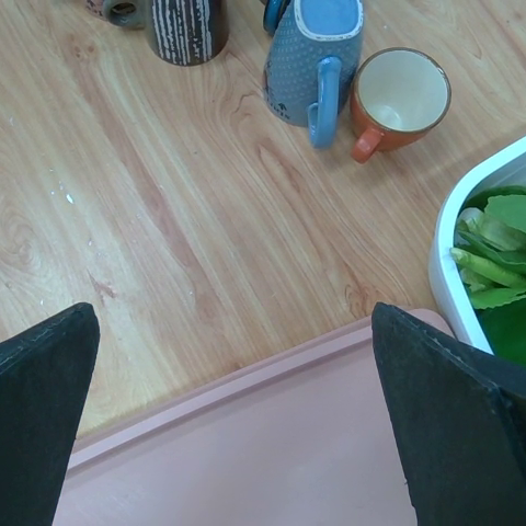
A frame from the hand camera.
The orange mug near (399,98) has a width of 6.6 cm.
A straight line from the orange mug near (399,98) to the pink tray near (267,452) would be 25.1 cm long.
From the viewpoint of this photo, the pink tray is 30.6 cm away.
